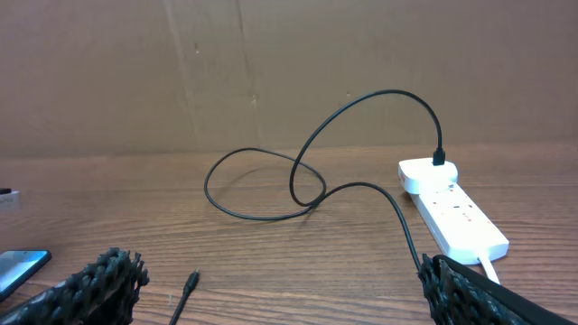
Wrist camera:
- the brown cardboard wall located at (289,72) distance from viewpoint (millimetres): 566
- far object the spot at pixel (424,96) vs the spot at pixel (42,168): spot at pixel (42,168)
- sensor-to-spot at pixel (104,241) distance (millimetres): 411
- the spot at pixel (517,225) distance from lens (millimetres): 351
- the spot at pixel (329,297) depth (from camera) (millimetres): 291
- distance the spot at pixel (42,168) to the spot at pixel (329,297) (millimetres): 746
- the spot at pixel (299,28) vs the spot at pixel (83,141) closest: spot at pixel (299,28)
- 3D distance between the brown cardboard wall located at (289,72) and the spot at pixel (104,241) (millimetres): 417
